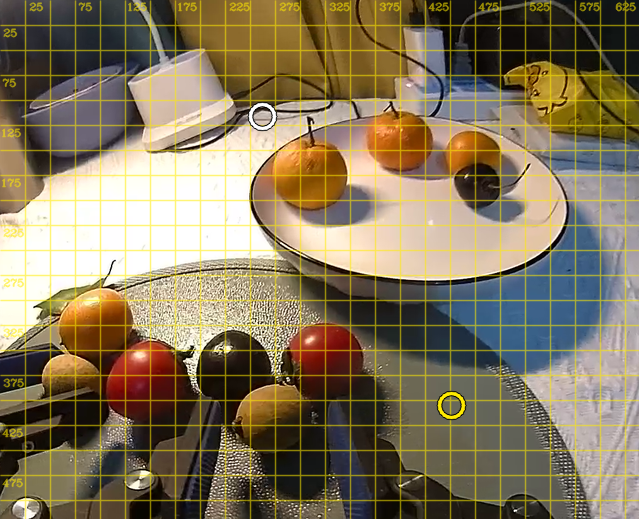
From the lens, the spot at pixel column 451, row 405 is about 0.133 metres away.
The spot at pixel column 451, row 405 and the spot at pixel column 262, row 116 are 0.351 metres apart.
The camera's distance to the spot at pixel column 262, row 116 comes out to 0.394 metres.
